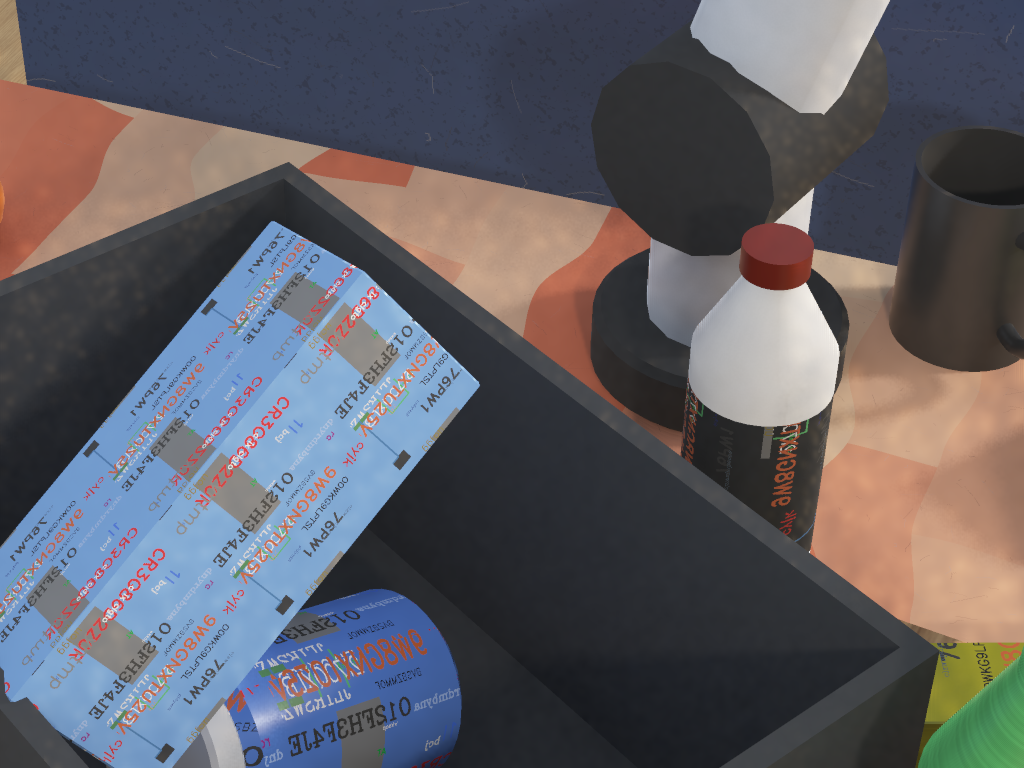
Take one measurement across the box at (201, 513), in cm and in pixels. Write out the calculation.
Physical size ~ 18.0 cm
Opposite edges: (41, 713), (382, 289)
Apparent size = sqrt((382 - 41)**2 + (713 - 289)**2) = 544 px
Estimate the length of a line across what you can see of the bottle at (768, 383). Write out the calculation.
Physical size ~ 6.3 cm
Opposite edges: (688, 372), (833, 393)
Apparent size = sqrt((833 - 688)**2 + (393 - 372)**2) = 147 px
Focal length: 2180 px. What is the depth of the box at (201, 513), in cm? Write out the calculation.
Depth = focal length * physical size / apparent size = 2180 * 18.0 / 544 = 72.1 cm
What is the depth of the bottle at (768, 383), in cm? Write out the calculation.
Depth = focal length * physical size / apparent size = 2180 * 6.3 / 147 = 93.4 cm
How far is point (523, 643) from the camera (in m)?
0.95
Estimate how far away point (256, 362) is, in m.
0.74
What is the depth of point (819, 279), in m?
1.13
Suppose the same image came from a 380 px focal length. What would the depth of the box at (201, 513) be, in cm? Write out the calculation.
Depth = focal length * physical size / apparent size = 380 * 18.0 / 544 = 12.6 cm
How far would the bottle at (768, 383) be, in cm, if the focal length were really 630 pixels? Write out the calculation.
Depth = focal length * physical size / apparent size = 630 * 6.3 / 147 = 27.0 cm
